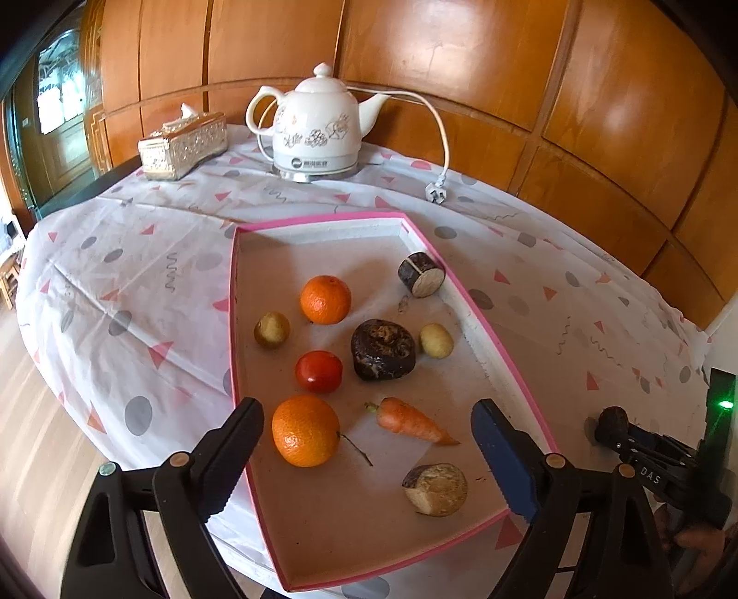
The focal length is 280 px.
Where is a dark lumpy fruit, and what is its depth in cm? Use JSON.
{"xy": [383, 350], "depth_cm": 18.5}
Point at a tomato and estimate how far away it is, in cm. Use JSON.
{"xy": [318, 371], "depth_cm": 17.1}
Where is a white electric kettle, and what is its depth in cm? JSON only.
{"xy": [318, 129], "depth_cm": 33.3}
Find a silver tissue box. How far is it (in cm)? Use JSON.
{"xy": [185, 145], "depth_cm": 36.4}
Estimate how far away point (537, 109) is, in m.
0.309
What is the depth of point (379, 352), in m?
0.184
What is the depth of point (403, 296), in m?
0.254
